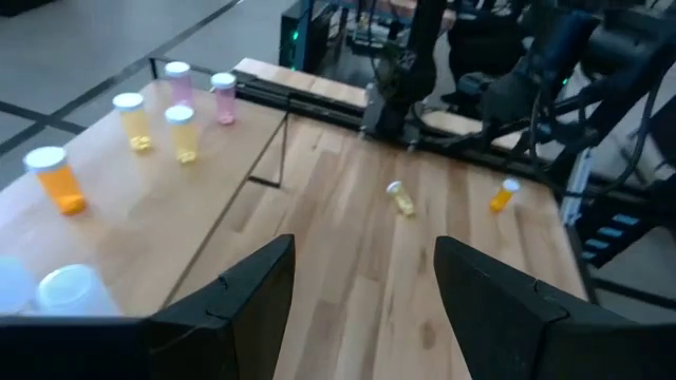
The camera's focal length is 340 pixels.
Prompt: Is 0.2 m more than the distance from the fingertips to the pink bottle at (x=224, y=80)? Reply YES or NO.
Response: NO

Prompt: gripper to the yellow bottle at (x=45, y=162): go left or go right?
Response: left

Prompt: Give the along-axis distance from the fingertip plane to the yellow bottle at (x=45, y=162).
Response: 0.169 m

